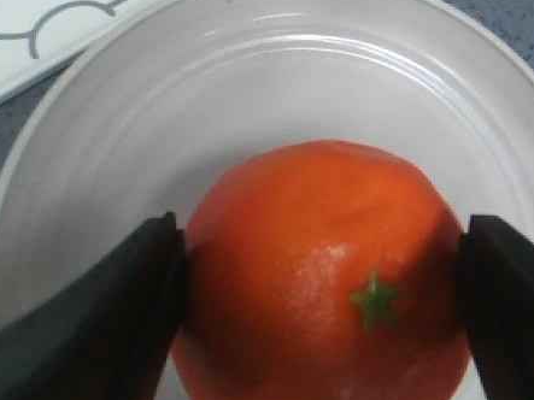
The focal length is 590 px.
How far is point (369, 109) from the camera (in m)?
0.221
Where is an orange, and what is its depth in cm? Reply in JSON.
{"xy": [322, 329], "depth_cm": 10.1}
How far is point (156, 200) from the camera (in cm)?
19.8
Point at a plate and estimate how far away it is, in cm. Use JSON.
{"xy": [257, 62], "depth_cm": 21.3}
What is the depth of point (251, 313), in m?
0.104
